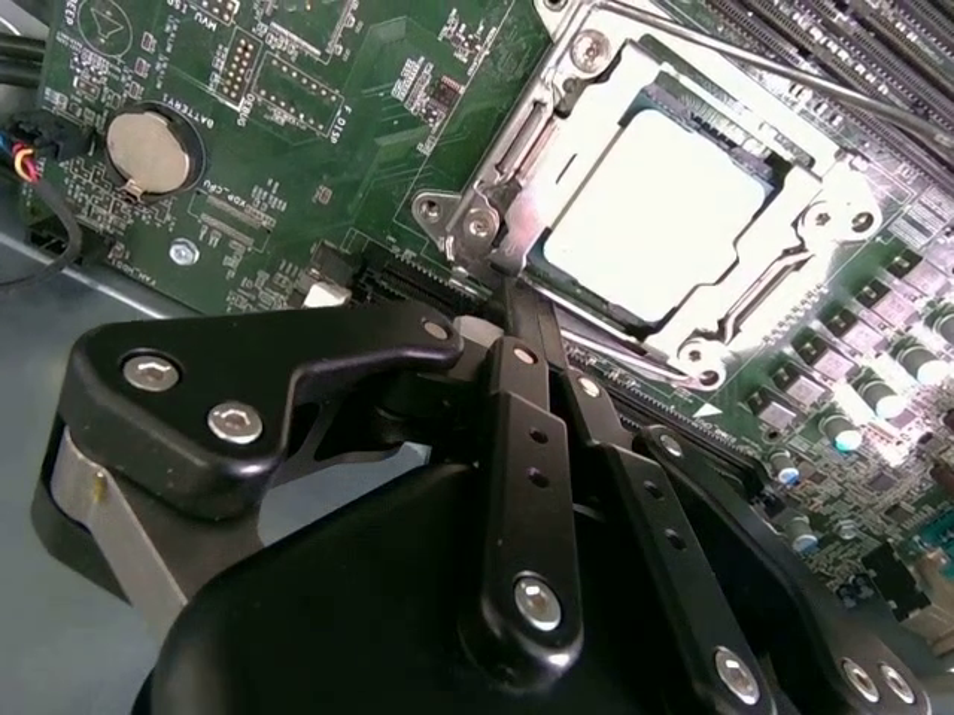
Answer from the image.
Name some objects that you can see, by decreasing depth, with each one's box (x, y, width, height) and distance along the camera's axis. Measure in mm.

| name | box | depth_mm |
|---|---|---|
| cylindrical capacitor | [784, 515, 36, 39] | 196 |
| cylindrical capacitor | [769, 450, 31, 36] | 180 |
| cylindrical capacitor | [820, 414, 43, 39] | 172 |
| cylindrical capacitor | [859, 380, 46, 40] | 165 |
| cylindrical capacitor | [933, 313, 21, 33] | 160 |
| cylindrical capacitor | [897, 346, 53, 40] | 158 |
| green motherboard | [42, 0, 912, 585] | 143 |
| black cable connector | [1, 109, 91, 53] | 137 |
| black memory slot | [707, 0, 247, 195] | 126 |

